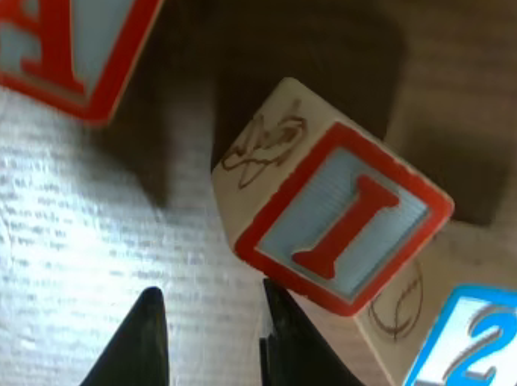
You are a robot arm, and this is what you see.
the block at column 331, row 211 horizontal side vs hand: right
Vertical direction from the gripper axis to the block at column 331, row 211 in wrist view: up
